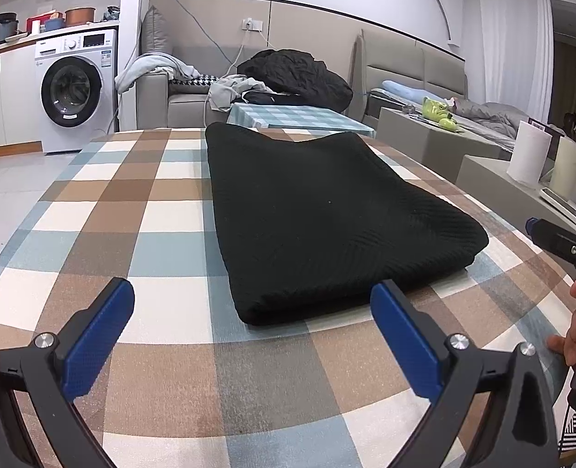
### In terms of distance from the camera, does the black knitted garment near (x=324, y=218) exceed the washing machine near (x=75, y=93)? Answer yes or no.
no

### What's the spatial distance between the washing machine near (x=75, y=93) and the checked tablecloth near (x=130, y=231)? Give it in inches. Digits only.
78.7

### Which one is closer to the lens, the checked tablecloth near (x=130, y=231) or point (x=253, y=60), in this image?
checked tablecloth near (x=130, y=231)

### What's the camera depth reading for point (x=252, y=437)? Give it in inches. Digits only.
5.2

